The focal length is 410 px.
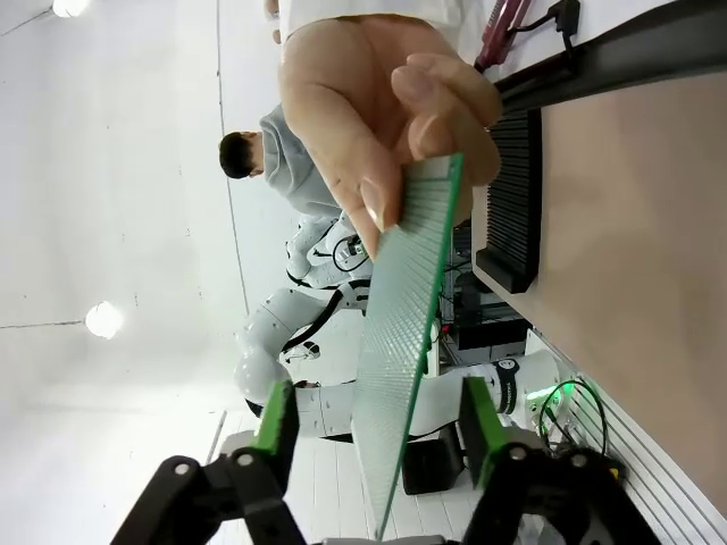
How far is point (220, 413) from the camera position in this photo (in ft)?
13.16

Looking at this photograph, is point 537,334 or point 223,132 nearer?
point 537,334

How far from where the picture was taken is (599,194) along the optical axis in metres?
0.45

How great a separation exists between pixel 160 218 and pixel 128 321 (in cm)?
160.5

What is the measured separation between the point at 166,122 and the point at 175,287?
2171 millimetres

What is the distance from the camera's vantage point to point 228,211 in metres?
4.85

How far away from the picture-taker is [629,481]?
1.865 ft

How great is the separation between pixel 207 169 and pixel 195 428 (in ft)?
9.79

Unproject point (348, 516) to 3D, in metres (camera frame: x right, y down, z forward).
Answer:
(-0.131, 1.848, 2.850)

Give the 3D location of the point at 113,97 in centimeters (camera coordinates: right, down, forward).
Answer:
(-308.0, -225.0, 397.6)

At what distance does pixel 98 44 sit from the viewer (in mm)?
3639

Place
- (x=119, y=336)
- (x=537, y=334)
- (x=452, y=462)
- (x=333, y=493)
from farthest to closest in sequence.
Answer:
(x=119, y=336) → (x=333, y=493) → (x=452, y=462) → (x=537, y=334)

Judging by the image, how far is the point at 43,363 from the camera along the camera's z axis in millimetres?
4407

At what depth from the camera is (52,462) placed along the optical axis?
302.3cm

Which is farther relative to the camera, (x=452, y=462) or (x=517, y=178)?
(x=452, y=462)

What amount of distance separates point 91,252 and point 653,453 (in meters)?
5.86

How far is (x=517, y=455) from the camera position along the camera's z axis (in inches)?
3.94
